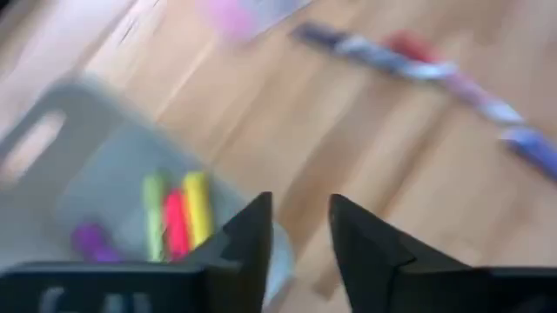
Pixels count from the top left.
Input: How far is the purple marker located at (x=90, y=242) from my fingertips? (Unit: mm)
Output: My estimate: 213 millimetres.
